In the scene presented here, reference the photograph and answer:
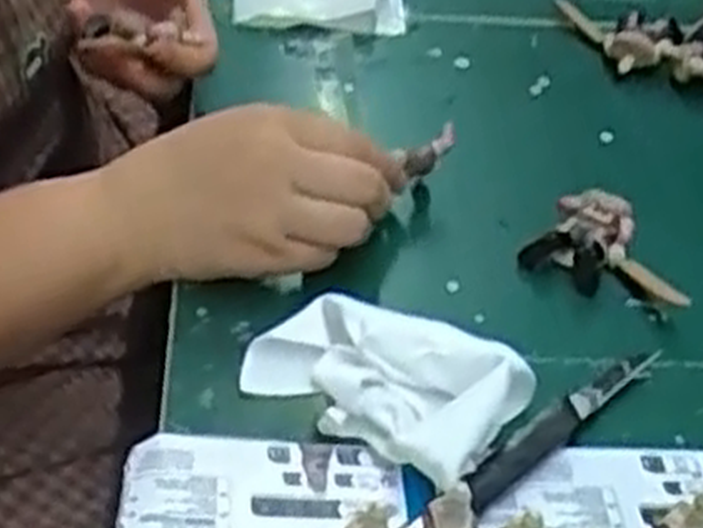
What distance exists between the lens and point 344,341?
487 mm

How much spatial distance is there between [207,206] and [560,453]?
177 millimetres

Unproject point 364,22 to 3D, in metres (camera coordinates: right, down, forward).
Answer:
(0.007, -0.142, 0.721)

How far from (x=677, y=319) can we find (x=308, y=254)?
166mm

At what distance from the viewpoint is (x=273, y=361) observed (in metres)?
0.492

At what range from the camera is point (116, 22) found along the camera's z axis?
60.8 cm

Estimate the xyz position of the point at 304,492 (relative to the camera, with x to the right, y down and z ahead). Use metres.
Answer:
(-0.017, 0.086, 0.448)

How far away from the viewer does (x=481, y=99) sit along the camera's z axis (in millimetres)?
684

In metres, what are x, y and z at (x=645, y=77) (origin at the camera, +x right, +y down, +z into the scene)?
(0.165, -0.104, 0.702)

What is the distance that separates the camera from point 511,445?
0.466 metres

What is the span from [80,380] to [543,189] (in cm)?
27.8

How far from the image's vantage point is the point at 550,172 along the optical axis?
24.47 inches

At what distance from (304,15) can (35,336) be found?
0.939 feet

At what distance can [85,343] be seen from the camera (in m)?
0.692

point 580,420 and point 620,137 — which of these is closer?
point 580,420

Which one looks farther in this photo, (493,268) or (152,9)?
(152,9)

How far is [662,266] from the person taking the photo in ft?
1.867

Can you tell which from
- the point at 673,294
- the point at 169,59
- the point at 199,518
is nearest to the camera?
the point at 199,518

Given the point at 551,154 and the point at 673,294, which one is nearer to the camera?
the point at 673,294

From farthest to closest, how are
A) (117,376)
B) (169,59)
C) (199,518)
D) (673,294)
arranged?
(117,376)
(169,59)
(673,294)
(199,518)

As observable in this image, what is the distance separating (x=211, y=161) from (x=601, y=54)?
30.6 centimetres

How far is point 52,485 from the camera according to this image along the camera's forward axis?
0.606m

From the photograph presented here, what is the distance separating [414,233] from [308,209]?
10.1 centimetres
